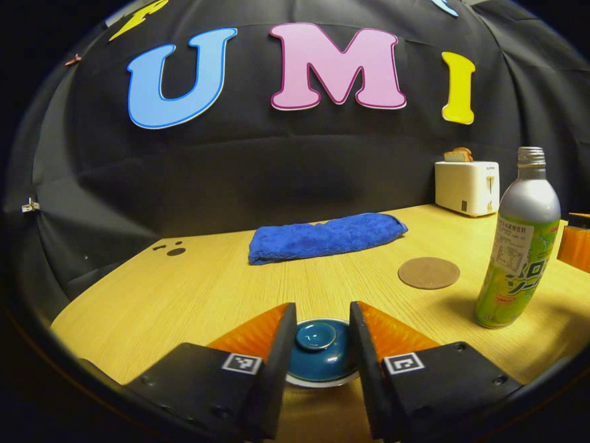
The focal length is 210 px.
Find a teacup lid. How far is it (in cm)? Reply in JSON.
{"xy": [319, 353], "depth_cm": 10.1}
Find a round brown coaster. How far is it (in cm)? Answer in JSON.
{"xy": [429, 272], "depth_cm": 27.5}
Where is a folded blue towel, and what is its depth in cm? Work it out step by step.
Position in the image: (327, 237)
Endpoints: (249, 247), (407, 226)
Size in the image = sqrt((407 - 249)^2 + (247 - 226)^2) = 159 px
True size ≈ 33.7 cm
Distance from the camera = focal length * true size / size in the image = 210 * 33.7 / 159 = 44.5 cm
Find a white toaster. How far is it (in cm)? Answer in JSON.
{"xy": [467, 188], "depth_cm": 48.5}
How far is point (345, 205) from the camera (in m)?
0.59
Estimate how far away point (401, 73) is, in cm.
47.3
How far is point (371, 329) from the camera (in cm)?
10.2
